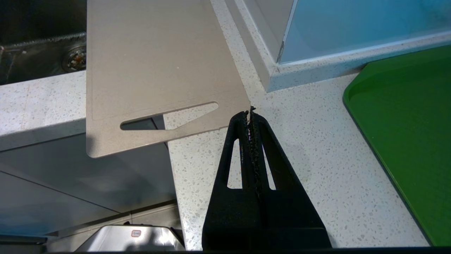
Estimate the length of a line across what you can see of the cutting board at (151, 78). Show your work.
Physical span ≈ 26.2 cm
Edges: (86, 78), (240, 78)
Apparent span = 240 - 86 = 154 px
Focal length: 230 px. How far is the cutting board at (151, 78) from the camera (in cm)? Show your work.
Depth = focal length × physical span / apparent span = 230 × 26.2 / 154 = 39.1 cm
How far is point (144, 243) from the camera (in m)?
0.858
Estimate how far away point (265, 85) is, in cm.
37.0
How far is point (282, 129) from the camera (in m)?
0.345
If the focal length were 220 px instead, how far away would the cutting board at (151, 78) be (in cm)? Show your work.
Depth = focal length × physical span / apparent span = 220 × 26.2 / 154 = 37.4 cm
